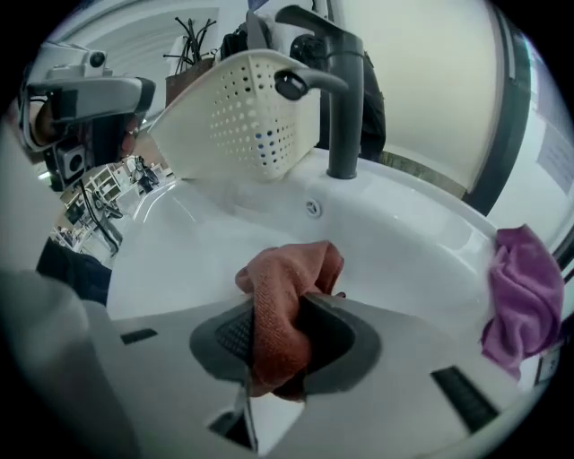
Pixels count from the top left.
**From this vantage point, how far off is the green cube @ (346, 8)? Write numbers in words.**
can't see any green cube

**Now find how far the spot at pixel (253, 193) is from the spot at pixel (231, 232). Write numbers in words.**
four inches

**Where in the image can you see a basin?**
(395, 242)

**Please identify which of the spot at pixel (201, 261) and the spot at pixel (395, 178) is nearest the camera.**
the spot at pixel (395, 178)

